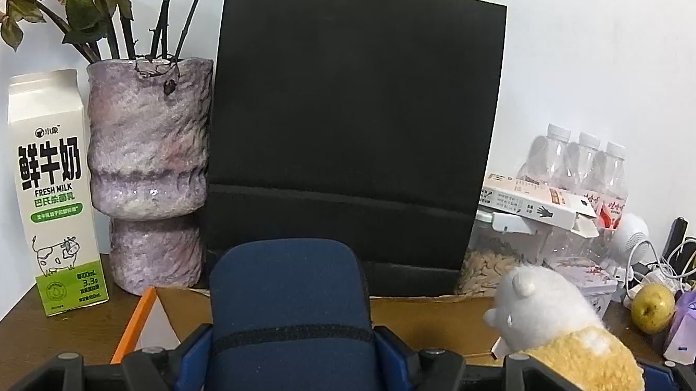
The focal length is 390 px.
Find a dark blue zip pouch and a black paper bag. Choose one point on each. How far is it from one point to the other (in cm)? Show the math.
Dark blue zip pouch: at (289, 306), depth ≈ 14.4 cm
Black paper bag: at (354, 135), depth ≈ 32.5 cm
Difference in the image plane ≈ 12.6 cm
Depth difference = 32.5 - 14.4 = 18.1 cm
Total distance = sqrt(difference in the image plane^2 + depth difference^2) = sqrt(12.6^2 + 18.1^2) = 22.1 cm
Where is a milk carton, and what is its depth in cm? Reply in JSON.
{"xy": [54, 197], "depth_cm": 30.0}
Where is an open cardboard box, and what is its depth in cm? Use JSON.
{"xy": [421, 314], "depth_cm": 30.7}
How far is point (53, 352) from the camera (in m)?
0.289
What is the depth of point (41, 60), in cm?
38.5
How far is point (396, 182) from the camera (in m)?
0.338
